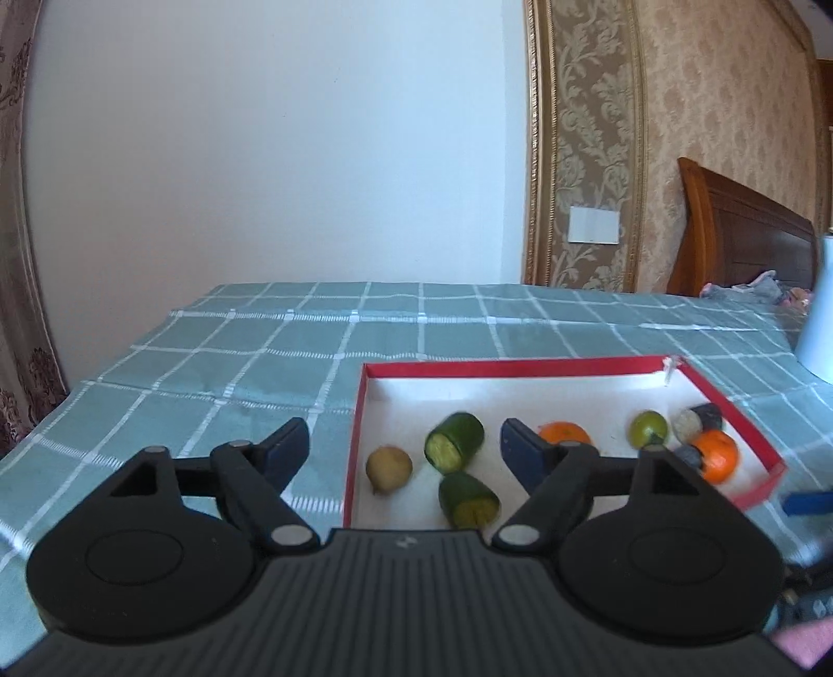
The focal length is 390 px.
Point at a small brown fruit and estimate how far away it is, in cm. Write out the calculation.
Position in the image: (389, 467)
Edges: (368, 479), (410, 458)
Apparent size = √((410 - 368)² + (479 - 458)²) = 47 px
Actual size ≈ 2.8 cm
Depth = focal length · actual size / apparent size = 390 · 2.8 / 47 = 23.2 cm
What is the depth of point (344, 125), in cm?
73.5
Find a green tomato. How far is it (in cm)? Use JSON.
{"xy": [648, 428], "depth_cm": 23.8}
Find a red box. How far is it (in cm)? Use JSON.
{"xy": [521, 367], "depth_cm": 32.3}
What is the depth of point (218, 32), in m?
0.578
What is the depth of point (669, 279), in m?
1.058
